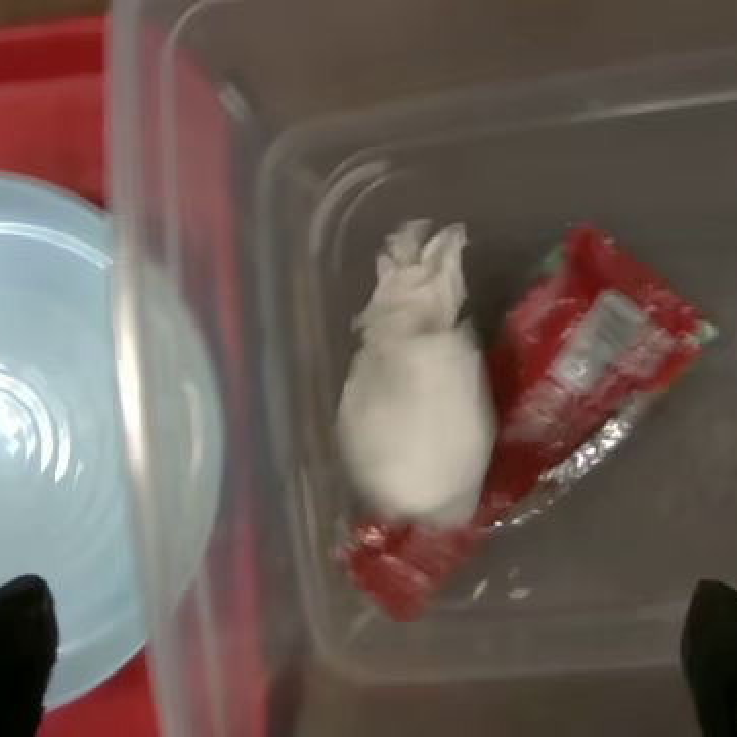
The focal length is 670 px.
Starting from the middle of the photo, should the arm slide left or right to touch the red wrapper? right
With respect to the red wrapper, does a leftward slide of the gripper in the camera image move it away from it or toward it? away from it
